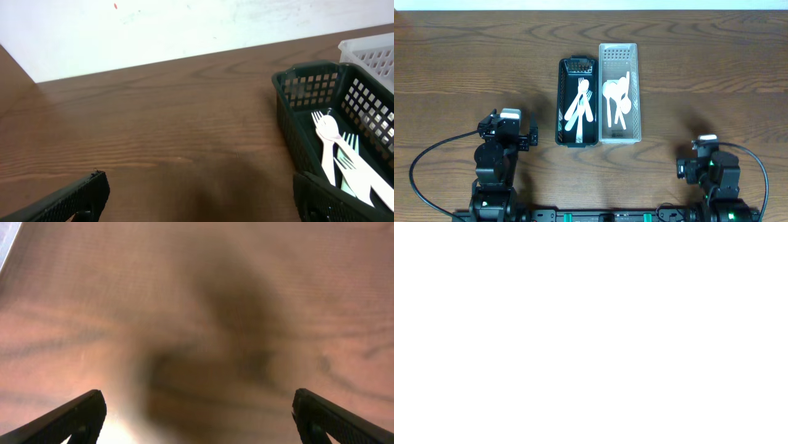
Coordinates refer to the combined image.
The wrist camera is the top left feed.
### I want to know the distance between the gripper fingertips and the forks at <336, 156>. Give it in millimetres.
273 millimetres

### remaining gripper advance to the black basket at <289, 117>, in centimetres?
16.6 centimetres

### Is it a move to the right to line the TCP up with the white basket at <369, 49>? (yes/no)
Yes

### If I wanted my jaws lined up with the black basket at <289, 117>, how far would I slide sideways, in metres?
Right: 0.123 metres

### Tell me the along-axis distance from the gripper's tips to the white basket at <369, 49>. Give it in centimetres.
28.6 centimetres

